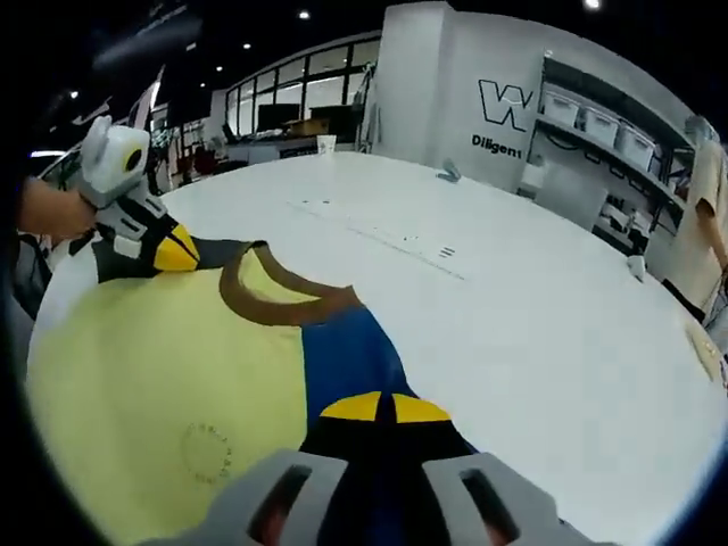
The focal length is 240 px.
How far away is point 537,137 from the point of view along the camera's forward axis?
1536 millimetres

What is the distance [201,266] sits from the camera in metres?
0.193

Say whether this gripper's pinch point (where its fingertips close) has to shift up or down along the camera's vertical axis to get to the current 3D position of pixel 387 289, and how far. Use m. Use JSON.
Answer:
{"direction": "up", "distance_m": 0.052}

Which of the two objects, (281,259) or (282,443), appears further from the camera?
(281,259)

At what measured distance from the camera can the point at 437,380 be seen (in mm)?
138

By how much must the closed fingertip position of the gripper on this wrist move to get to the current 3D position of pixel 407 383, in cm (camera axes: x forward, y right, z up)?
(0.7, 0.7, -0.3)

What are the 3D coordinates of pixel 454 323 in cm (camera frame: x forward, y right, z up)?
(18.0, 6.0, -3.0)

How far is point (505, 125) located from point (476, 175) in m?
0.641

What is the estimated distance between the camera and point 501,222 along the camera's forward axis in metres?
0.397

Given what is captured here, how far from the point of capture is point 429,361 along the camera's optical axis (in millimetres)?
150

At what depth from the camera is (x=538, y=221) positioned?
18.36 inches

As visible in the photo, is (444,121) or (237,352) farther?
(444,121)

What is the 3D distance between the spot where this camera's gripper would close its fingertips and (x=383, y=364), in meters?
0.015

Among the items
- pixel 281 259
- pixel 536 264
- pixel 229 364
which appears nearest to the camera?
pixel 229 364

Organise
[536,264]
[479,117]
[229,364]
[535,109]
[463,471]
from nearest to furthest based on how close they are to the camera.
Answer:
1. [463,471]
2. [229,364]
3. [536,264]
4. [535,109]
5. [479,117]

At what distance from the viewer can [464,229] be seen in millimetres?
338

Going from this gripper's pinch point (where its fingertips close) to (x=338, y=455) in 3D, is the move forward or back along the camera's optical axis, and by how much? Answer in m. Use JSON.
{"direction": "back", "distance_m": 0.068}

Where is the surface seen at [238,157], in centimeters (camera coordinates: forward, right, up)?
(209.4, -157.6, 144.9)

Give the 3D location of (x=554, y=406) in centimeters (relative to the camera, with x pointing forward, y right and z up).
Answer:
(12.0, 12.5, -8.5)

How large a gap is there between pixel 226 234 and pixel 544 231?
56.8 centimetres

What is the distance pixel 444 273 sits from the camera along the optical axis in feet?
0.769

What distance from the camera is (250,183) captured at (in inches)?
18.04

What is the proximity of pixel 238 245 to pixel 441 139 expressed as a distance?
2.522 meters

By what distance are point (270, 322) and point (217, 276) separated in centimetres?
8.5

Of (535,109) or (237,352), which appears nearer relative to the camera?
(237,352)

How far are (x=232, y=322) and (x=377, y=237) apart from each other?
0.188 meters

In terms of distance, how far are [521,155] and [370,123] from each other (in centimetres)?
153.0
